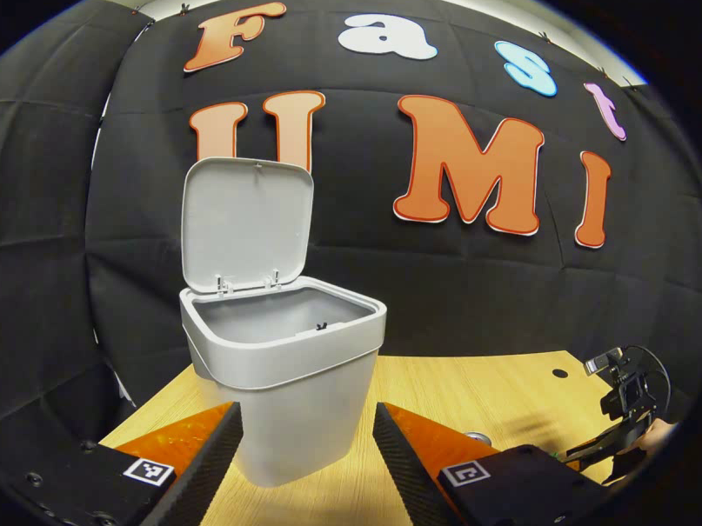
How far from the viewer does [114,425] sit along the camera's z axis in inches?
19.38

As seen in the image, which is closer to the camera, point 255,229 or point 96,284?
point 255,229

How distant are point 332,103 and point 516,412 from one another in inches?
33.57

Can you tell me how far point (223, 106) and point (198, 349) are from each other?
611mm

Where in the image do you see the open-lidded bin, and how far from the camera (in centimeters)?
(295, 369), 23.5 centimeters

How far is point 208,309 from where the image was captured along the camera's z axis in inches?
13.92

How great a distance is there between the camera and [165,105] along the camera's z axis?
501 mm

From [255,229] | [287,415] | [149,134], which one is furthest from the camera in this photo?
[149,134]

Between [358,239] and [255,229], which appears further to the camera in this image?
[358,239]

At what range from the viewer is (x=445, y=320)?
0.649 m

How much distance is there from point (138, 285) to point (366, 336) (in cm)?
65.6

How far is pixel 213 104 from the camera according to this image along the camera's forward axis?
0.511m

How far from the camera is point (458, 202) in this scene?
1.824 ft

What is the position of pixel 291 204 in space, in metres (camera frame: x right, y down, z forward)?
(-0.092, -0.107, 0.428)

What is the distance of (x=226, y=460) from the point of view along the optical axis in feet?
0.289

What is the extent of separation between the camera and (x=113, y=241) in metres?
0.529

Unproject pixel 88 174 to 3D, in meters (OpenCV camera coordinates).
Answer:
(-0.685, -0.298, 0.459)

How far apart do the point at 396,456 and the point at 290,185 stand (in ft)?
1.359
